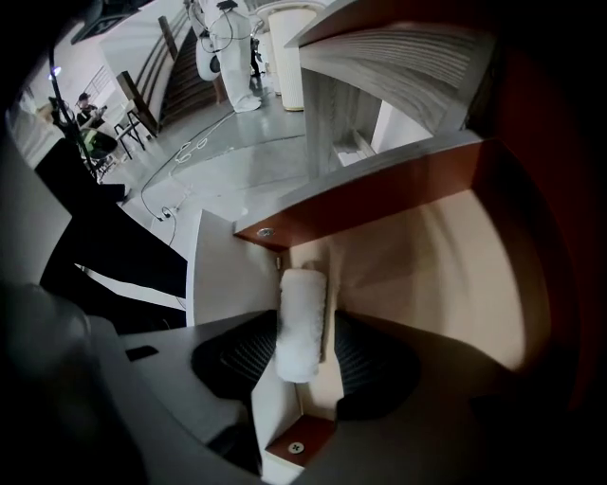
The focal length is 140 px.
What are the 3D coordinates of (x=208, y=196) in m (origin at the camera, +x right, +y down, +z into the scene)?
(-0.609, -0.275, 0.772)

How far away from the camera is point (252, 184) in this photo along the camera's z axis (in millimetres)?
771

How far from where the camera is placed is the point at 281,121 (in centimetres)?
69.4

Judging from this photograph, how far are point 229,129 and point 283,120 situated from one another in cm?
34.9

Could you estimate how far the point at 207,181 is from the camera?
0.683 m

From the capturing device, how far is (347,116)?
1.501 ft

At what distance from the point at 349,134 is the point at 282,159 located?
349 millimetres

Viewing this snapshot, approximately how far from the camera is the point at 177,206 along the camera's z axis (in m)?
0.754

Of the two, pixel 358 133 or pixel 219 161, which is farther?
pixel 219 161

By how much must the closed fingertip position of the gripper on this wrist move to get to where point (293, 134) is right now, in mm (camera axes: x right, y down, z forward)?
(-53, -574, 503)

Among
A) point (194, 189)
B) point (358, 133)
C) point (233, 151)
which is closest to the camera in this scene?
point (358, 133)

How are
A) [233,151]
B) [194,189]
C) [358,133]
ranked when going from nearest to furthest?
[358,133], [233,151], [194,189]

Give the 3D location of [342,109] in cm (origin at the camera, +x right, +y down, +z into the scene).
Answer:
(14.5, -51.2, 43.1)

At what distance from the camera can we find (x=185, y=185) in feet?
2.169

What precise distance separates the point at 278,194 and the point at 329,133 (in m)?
0.397

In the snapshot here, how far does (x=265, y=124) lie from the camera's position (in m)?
0.693

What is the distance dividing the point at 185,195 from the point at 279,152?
64.8cm

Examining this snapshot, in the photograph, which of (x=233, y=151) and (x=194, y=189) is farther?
(x=194, y=189)

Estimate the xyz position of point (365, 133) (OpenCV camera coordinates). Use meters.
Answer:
(0.259, -0.464, 0.505)

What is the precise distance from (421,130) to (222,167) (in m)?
0.828

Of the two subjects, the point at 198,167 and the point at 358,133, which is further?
the point at 198,167

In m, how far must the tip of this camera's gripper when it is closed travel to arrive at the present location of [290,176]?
0.795

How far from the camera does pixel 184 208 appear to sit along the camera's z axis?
29.79 inches

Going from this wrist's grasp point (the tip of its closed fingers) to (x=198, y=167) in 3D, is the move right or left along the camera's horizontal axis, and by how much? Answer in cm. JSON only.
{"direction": "left", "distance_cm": 55.4}

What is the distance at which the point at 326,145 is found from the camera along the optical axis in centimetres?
57.5

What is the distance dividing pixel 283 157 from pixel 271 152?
65 mm
